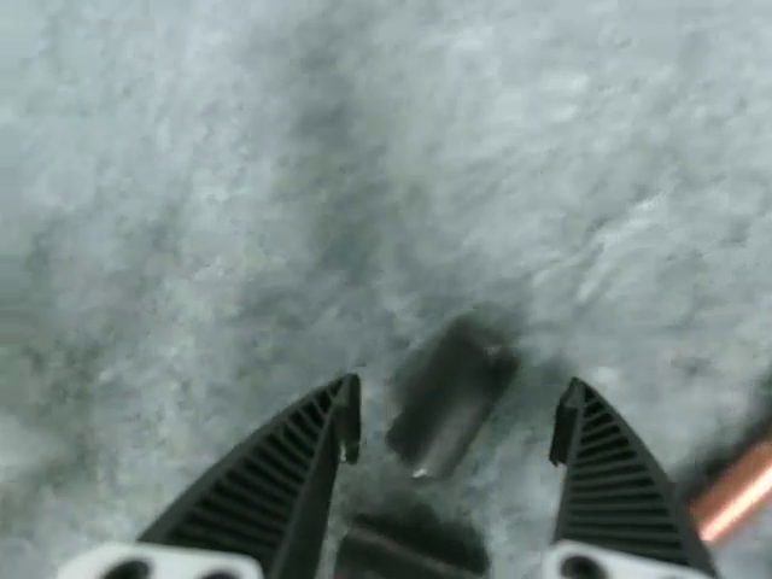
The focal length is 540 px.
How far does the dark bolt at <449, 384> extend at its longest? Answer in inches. 1.4 in.
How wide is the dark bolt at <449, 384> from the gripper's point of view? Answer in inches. 0.7 in.
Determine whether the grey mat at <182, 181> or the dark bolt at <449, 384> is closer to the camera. The dark bolt.
